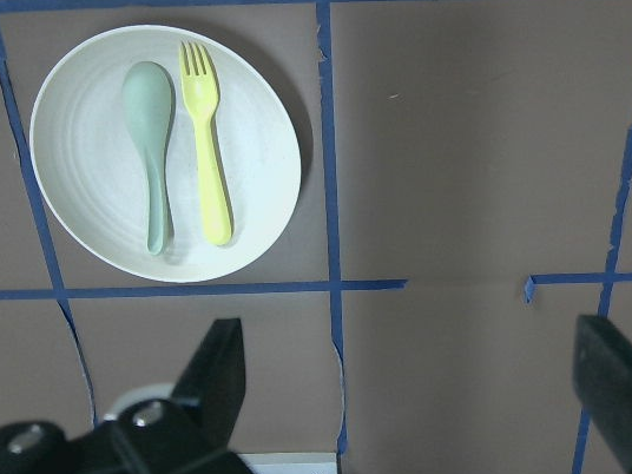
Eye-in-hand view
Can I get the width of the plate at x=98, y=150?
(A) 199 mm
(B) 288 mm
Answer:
(A)
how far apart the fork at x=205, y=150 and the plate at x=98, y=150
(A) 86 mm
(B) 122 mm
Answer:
(A)
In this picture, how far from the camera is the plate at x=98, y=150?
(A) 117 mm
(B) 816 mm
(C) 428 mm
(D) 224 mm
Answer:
(C)
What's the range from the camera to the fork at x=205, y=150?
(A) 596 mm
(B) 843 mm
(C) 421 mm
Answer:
(C)
